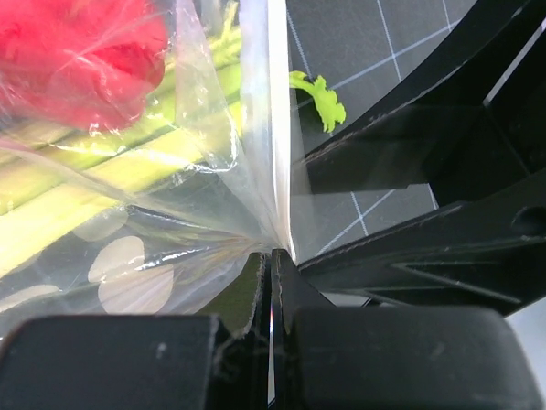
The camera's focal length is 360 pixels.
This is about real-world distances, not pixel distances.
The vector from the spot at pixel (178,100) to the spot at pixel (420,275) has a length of 158 mm.
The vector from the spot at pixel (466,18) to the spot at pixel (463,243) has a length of 84 mm.
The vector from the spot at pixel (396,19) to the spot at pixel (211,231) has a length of 257 mm.
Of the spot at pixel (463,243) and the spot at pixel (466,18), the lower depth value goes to the spot at pixel (463,243).
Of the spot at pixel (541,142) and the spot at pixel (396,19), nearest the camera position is the spot at pixel (541,142).
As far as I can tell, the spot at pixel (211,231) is 226 mm from the camera.
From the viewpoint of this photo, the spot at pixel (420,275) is 131 mm away.
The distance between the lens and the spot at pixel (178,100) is 208 mm.
